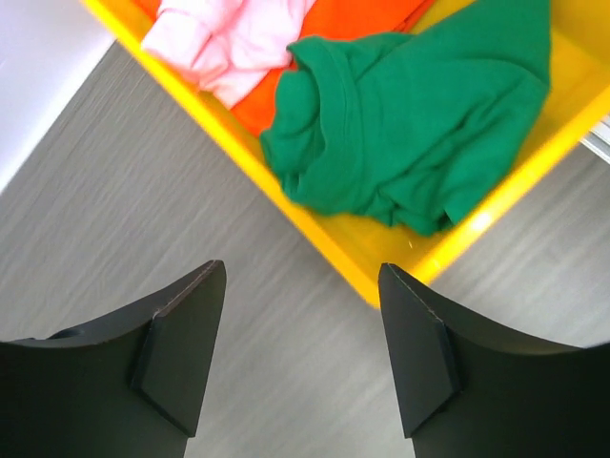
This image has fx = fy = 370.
Is the yellow tray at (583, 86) to the gripper's left or to its right?
right
Is the green cloth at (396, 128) to the gripper's left or to its right?
right
How far forward is the green cloth, measured from the fingertips along where the gripper points in centimetres? Leave out the unit.
14.3
How far in front of the end effector tip, along its axis, is the yellow tray in centimetres? Leave out the unit.
16.5
